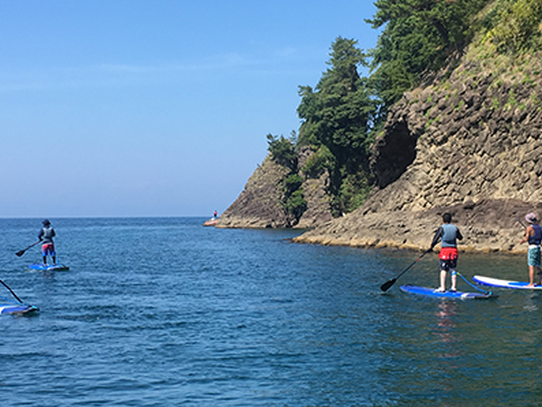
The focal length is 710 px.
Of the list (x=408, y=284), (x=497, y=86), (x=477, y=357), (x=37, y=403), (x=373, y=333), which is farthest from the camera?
(x=497, y=86)

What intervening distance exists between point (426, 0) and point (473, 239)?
924 inches

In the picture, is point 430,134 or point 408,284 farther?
point 430,134

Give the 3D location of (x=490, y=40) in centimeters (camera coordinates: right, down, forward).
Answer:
(1706, -1267, 5581)

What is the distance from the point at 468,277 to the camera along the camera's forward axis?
106 ft

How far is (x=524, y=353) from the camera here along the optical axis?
15.4 metres

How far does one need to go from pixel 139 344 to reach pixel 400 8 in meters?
52.7

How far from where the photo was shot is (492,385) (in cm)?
1260

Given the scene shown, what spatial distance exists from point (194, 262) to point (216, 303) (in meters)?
22.1

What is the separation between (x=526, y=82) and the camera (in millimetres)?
51012

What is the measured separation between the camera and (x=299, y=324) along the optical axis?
20347 millimetres

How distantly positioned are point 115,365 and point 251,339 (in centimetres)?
418

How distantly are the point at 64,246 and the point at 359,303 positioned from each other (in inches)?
2246

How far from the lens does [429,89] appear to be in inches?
2384

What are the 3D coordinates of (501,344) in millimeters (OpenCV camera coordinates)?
(5297, 3255, 16416)

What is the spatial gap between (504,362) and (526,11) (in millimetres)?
42991

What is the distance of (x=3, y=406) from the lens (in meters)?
11.6

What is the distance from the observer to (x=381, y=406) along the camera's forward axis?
1152 cm

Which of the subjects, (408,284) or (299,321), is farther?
(408,284)

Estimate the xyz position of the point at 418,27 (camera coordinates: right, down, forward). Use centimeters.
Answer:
(1377, -1641, 6696)

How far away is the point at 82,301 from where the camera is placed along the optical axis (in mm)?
26391

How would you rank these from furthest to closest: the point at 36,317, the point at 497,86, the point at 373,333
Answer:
1. the point at 497,86
2. the point at 36,317
3. the point at 373,333

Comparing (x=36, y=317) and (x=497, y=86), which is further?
(x=497, y=86)
